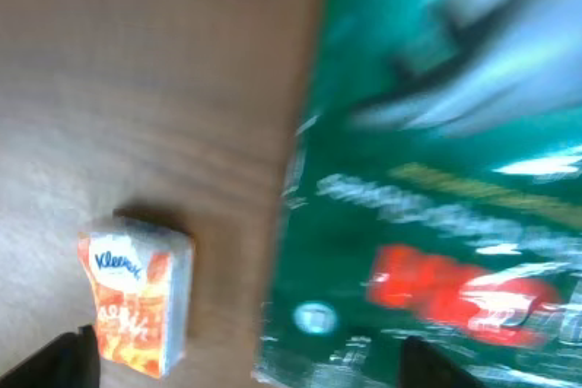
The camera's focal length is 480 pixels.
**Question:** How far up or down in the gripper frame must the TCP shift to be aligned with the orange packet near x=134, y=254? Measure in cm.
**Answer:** 5.4 centimeters down

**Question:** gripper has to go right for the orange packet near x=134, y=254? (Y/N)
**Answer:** N

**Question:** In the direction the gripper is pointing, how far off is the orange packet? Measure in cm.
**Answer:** 12.5 centimeters

